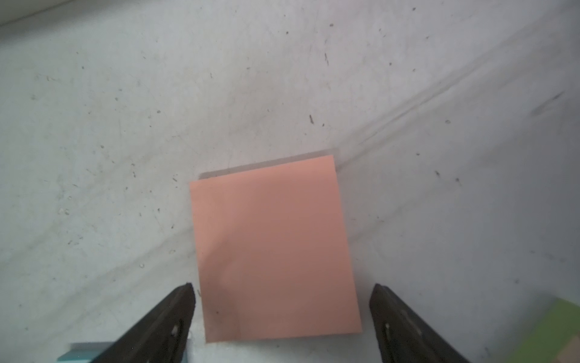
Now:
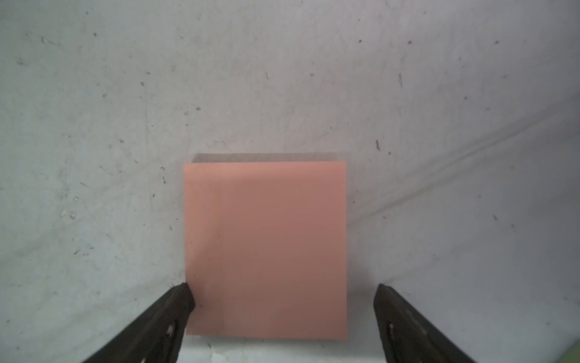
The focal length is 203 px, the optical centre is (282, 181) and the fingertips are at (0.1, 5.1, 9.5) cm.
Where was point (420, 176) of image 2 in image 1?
[355, 142]
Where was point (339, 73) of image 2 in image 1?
[271, 62]
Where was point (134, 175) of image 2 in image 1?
[112, 173]
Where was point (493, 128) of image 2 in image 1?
[422, 87]
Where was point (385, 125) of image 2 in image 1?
[316, 101]
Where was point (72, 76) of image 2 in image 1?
[67, 102]
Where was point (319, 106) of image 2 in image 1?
[256, 93]
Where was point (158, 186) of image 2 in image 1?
[129, 180]
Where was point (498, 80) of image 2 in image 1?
[420, 42]
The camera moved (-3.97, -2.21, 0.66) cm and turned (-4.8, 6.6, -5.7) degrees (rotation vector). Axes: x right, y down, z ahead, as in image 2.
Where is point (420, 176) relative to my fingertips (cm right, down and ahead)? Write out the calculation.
Match in image 1: (355, 142)
Lens distortion: small
Corrected for the turn = (355, 142) rotated by (4.8, -6.6, 5.7) degrees = (335, 132)
Shift in x = 335 - 420 = -85 px
Pixels from centre = 335 - 282 = 53 px
Depth = (focal length * move right - pixels from centre * move ahead) / shift = (203 * (-3.97) - 53 * 0.66) / (-85) = (-805.91 - 34.98) / (-85) = -840.89 / (-85) = 9.9 cm
Right of the camera = (x - centre x) * depth / focal length = (420 - 282) * 9.9 / 203 = 6.7 cm
Down from the camera = (y - centre y) * depth / focal length = (176 - 181) * 9.9 / 203 = -0.2 cm
From the fingertips = (right, down, depth) - fingertips = (6.7, -0.2, 9.9) - (0.1, 5.1, 9.5) = (6.6, -5.3, 0.4) cm
Would closing now pinch that exact spot? no
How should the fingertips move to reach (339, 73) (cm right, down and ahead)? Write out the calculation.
Match in image 1: (271, 62)
Lens distortion: small
Corrected for the turn = (271, 62) rotated by (4.8, -6.6, 5.7) degrees = (260, 35)
Shift in x = 260 - 339 = -79 px
Pixels from centre = 260 - 282 = -22 px
Depth = (focal length * move right - pixels from centre * move ahead) / shift = (203 * (-3.97) - (-22) * 0.66) / (-79) = (-805.91 - (-14.52)) / (-79) = -791.39 / (-79) = 10.0 cm
Right of the camera ≈ 2.8 cm
Down from the camera ≈ -5.0 cm
From the fingertips = (right, down, depth) - fingertips = (2.8, -5.0, 10.0) - (0.1, 5.1, 9.5) = (2.7, -10.1, 0.5) cm
Would closing now pinch that exact spot? no
